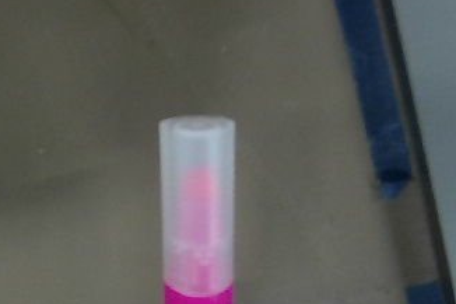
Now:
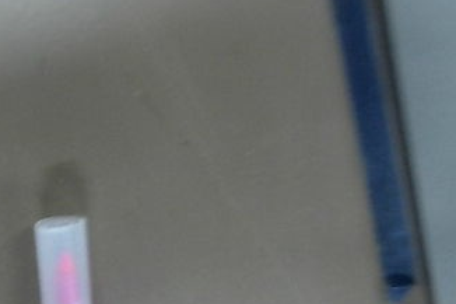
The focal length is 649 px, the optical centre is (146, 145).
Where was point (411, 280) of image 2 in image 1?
[407, 175]
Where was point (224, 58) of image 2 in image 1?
out of view
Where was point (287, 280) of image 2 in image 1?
[274, 185]
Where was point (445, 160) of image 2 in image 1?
[438, 42]
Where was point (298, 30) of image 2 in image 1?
out of view
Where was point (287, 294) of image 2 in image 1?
[275, 199]
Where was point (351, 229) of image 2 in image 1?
[339, 125]
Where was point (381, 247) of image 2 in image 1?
[372, 142]
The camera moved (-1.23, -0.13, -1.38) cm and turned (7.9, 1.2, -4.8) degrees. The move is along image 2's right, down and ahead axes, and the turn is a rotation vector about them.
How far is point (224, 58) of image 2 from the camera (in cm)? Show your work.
Match in image 1: out of view, so can't triangulate
Depth: about 19.3 cm
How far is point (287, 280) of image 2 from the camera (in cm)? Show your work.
Match in image 1: (274, 185)
Lens distortion: small
Without the rotation = (274, 185) rotated by (-7.9, -1.2, 4.8) degrees = (255, 286)
Shift in x = 255 - 287 = -32 px
Pixels from centre = 255 - 146 = 109 px
Depth = (focal length * move right - pixels from centre * move ahead) / shift = (649 * (-1.23) - 109 * (-1.38)) / (-32) = (-798.27 - (-150.42)) / (-32) = -647.85 / (-32) = 20.2 cm
